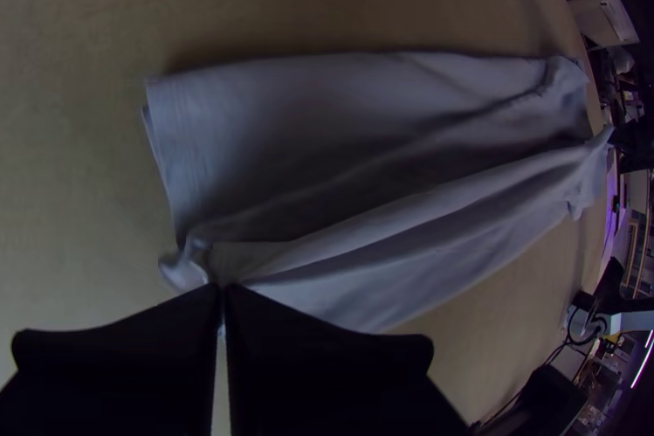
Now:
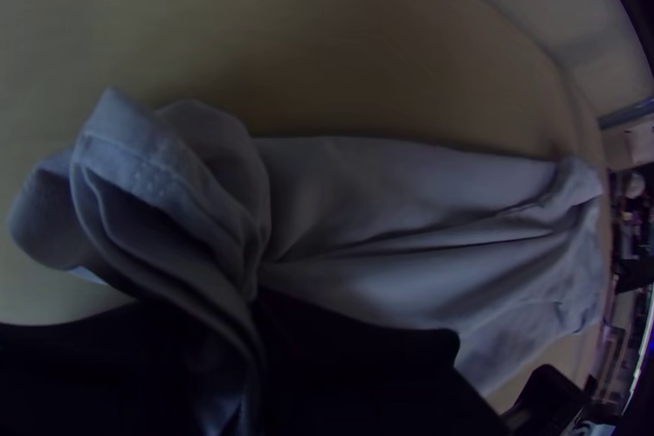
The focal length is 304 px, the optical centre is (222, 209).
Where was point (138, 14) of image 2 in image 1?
[7, 43]
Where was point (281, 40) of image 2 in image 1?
[101, 17]
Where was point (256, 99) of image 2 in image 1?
[87, 71]
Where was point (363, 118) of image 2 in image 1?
[175, 49]
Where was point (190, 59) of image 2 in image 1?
[43, 62]
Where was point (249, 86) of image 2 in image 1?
[81, 64]
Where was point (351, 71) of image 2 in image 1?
[161, 14]
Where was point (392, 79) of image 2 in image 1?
[205, 3]
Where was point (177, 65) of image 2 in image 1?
[36, 70]
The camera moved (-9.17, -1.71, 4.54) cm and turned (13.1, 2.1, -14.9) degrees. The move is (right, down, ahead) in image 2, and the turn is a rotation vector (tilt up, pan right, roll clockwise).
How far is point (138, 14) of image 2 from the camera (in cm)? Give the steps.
Same point in image 1: (7, 43)
Lens distortion: too large to triangulate
Depth ≈ 14.3 cm
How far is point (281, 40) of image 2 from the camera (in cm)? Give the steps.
Same point in image 1: (101, 17)
Lens distortion: too large to triangulate
Depth ≈ 14.8 cm
